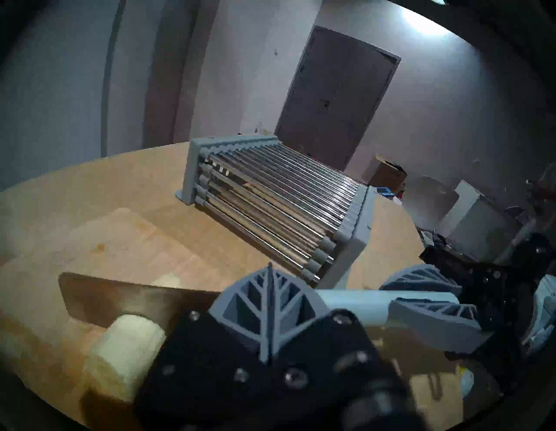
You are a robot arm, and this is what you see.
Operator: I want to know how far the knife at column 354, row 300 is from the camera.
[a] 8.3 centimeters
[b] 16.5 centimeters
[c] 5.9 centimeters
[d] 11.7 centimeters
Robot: d
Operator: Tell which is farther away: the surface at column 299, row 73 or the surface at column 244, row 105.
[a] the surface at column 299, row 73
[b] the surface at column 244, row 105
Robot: a
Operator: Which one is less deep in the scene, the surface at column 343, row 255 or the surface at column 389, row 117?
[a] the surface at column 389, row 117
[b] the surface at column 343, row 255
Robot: b
